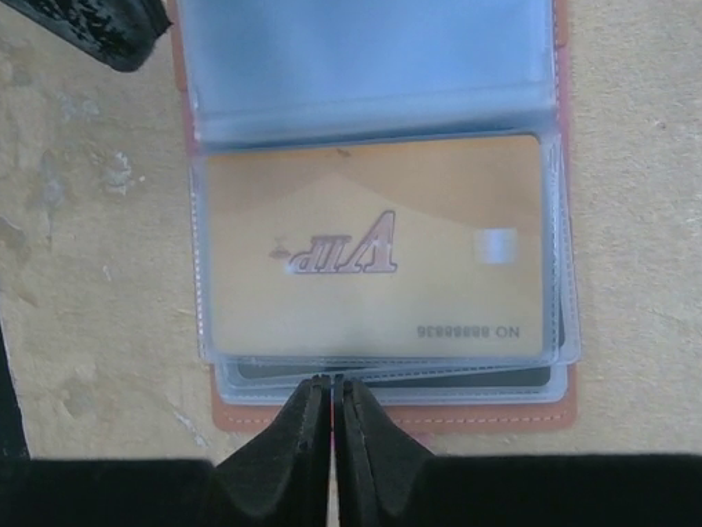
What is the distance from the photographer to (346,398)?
0.122m

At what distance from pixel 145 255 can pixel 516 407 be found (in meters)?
0.118

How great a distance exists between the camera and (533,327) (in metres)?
0.148

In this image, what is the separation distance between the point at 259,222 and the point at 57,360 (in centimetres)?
9.1

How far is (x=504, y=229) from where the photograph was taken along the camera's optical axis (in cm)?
14.6

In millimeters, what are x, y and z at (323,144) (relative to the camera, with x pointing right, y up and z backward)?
(-7, 31, -154)

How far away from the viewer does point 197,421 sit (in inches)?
7.40

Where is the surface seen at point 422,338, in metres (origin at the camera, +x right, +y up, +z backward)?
(0.018, -0.019, -0.153)

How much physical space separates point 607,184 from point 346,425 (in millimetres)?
98

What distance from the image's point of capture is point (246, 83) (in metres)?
0.159

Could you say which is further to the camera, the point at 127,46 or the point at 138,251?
the point at 138,251

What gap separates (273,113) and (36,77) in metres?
0.079

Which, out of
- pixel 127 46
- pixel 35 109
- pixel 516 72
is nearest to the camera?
pixel 127 46

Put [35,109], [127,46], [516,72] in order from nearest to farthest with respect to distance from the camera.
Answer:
[127,46]
[516,72]
[35,109]

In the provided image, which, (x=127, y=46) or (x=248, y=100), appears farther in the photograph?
(x=248, y=100)

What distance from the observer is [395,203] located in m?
0.150

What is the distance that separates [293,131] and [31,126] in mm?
87

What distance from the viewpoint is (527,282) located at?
0.147 meters

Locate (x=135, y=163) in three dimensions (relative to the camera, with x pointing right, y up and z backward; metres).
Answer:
(-0.064, 0.030, -0.177)

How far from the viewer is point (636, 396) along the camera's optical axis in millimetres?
164

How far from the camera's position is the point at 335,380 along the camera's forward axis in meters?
0.138

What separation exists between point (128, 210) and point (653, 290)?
150mm
